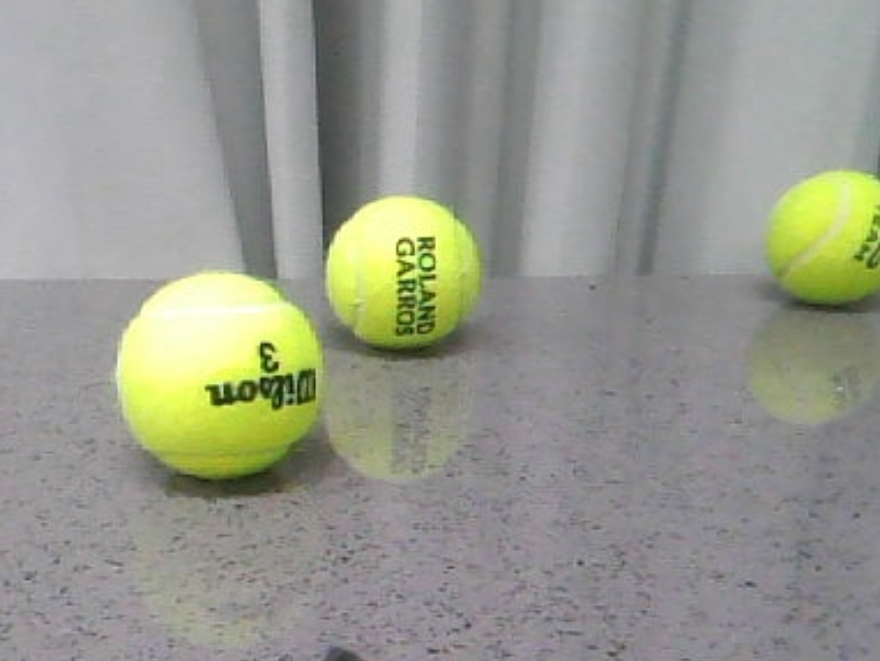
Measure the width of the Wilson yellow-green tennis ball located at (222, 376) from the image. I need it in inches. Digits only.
2.6

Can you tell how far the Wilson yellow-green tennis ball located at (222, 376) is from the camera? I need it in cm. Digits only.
34.6

